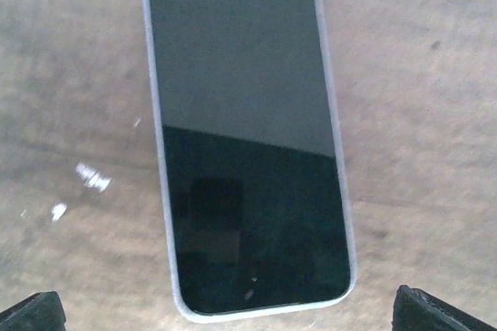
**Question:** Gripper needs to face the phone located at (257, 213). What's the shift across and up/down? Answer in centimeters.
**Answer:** Right by 1.2 cm, up by 0.2 cm

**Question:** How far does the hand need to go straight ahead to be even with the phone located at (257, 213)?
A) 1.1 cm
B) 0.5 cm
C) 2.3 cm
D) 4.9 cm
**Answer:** D

